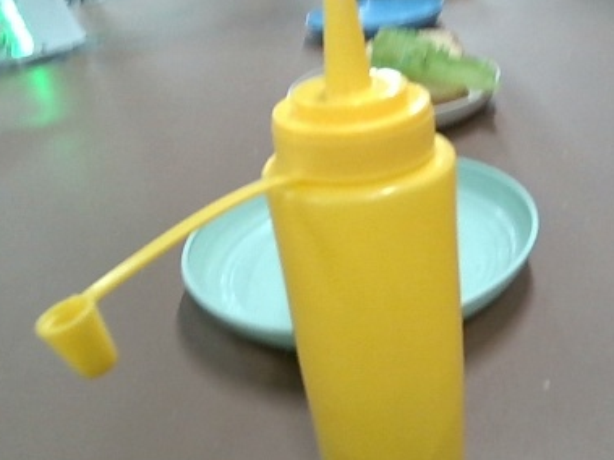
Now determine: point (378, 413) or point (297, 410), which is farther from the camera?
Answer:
point (297, 410)
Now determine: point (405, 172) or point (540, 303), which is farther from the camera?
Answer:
point (540, 303)
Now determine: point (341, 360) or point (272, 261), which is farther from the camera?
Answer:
point (272, 261)
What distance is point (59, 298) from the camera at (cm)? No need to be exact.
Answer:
39
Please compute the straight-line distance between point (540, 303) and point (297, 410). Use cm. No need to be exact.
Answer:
13
